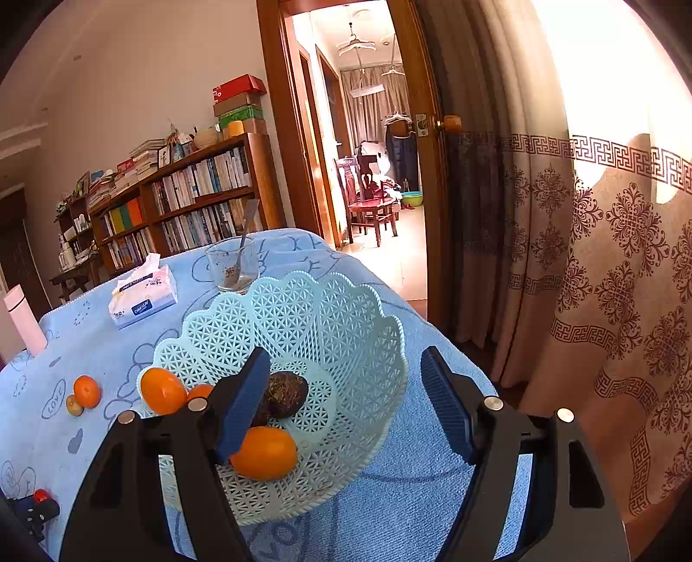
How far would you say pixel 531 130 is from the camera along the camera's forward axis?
46.4 centimetres

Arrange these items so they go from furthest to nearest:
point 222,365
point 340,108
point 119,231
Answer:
point 340,108
point 119,231
point 222,365

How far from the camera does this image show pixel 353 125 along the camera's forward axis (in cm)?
434.4

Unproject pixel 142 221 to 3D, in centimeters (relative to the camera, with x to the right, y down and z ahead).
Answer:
(-134.7, -41.7, 139.2)

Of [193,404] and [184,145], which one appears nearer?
[193,404]

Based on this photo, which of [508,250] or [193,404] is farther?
[508,250]

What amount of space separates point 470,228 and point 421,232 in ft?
6.914

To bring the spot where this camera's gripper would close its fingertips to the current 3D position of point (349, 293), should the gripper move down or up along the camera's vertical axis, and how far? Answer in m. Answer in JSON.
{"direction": "up", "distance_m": 0.028}

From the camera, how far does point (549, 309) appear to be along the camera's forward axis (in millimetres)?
636

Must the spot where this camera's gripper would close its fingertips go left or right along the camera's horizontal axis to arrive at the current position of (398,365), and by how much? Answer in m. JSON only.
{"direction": "right", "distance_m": 0.030}

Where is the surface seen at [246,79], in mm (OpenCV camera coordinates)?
(-466, -986, 947)

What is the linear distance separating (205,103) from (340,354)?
1.525 m

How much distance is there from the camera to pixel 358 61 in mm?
3307

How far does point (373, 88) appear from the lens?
374.6 cm

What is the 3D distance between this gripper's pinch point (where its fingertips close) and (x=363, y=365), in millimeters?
63

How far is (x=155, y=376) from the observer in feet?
0.512

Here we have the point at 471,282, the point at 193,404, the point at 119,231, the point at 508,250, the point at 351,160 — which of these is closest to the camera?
the point at 193,404

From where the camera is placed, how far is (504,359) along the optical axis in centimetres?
81.1

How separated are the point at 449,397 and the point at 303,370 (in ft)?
0.511

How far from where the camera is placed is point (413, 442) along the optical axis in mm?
138

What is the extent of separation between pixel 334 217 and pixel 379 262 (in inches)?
23.20

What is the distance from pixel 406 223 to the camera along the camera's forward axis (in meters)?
3.286

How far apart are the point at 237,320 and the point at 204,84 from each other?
4.959ft

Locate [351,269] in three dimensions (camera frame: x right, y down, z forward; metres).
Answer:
(0.011, -0.018, 0.343)

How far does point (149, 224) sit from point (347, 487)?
5.832ft

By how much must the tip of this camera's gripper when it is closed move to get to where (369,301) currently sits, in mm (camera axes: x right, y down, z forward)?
(19, -23, 66)
